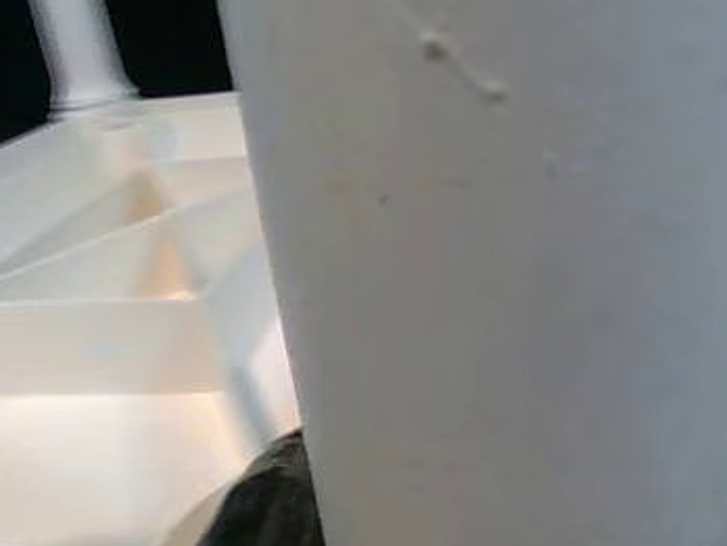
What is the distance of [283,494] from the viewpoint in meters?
0.069

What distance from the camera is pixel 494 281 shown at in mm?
53

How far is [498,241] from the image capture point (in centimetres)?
5.2

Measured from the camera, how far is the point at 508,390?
0.176 feet

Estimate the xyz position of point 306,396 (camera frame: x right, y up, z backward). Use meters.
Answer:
(-0.004, -0.009, -0.063)

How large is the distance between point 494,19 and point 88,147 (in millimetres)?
520

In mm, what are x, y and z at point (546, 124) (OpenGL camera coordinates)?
(11, 9, -51)

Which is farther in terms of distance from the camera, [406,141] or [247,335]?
[247,335]

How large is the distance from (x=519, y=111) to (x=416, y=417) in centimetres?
2.1

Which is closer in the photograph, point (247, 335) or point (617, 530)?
point (617, 530)

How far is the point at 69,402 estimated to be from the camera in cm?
28.3

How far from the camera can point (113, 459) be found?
25.1 centimetres

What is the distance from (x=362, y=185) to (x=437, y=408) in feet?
0.050

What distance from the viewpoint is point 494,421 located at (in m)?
0.054

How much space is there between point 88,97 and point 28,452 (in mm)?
372

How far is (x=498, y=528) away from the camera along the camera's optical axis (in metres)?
0.056

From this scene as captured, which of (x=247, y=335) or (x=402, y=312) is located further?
(x=247, y=335)

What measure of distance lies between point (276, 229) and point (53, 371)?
25.6cm

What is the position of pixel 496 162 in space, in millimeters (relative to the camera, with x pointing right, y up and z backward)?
(8, 7, -51)

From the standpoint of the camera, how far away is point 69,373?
29.2cm
